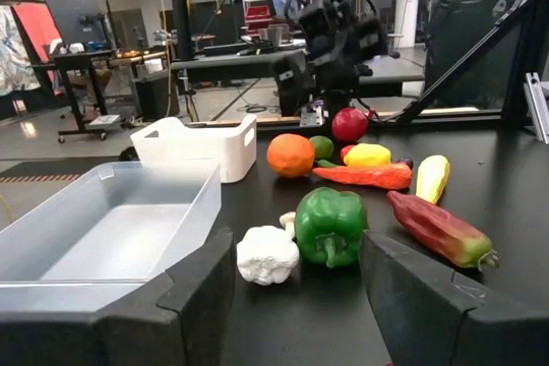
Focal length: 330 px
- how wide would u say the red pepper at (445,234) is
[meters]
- 0.042 m
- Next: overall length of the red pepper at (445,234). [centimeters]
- 13.1 cm
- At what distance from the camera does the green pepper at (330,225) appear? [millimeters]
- 304 mm
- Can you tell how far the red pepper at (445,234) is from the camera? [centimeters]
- 32.3 cm
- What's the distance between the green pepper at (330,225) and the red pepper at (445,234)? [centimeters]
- 11.9 cm
